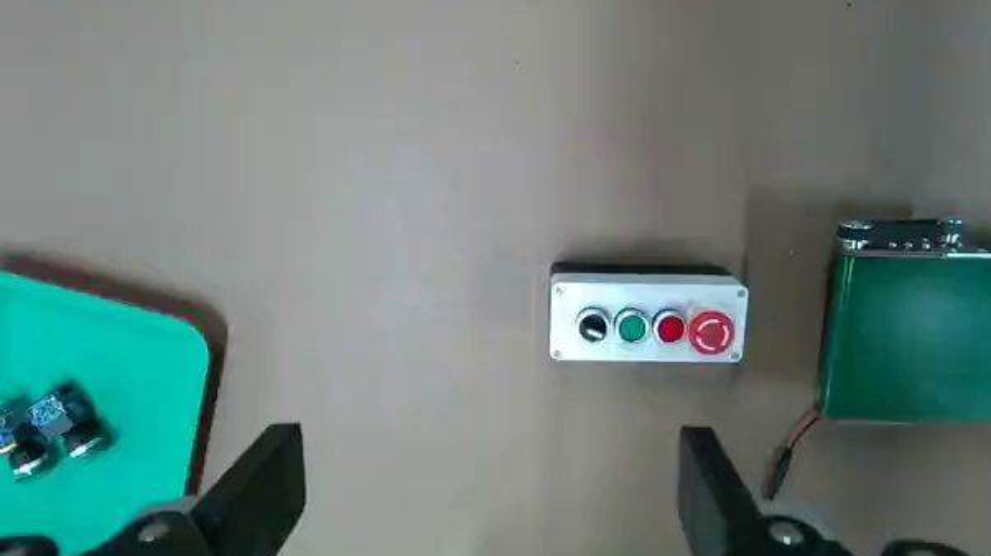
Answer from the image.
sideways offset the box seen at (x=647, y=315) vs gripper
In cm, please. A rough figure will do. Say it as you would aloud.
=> Ten centimetres right.
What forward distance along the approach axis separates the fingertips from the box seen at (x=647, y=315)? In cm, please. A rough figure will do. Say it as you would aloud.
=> Thirty-nine centimetres.
